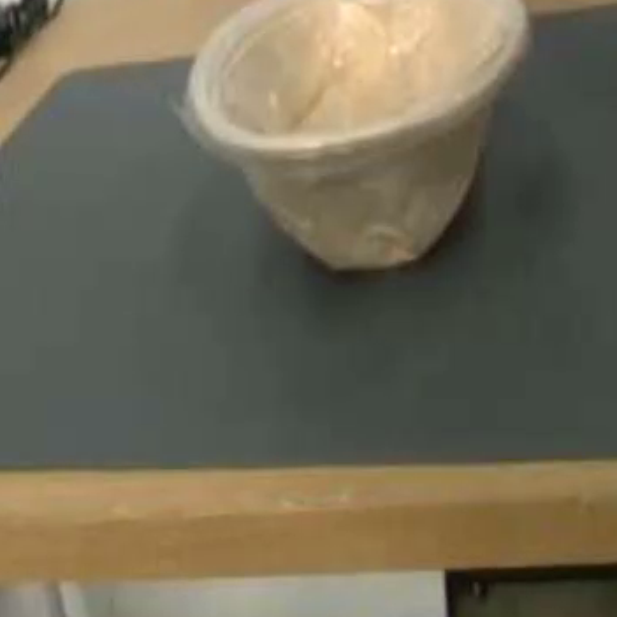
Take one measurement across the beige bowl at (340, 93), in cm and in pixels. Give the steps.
Physical span ≈ 13.6 cm
Endpoints: (210, 40), (479, 150)
Span in pixels = √((479 − 210)² + (150 − 40)²) = 291 px
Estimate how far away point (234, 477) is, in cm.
30.1
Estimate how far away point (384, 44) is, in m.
0.47
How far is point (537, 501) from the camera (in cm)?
27.0
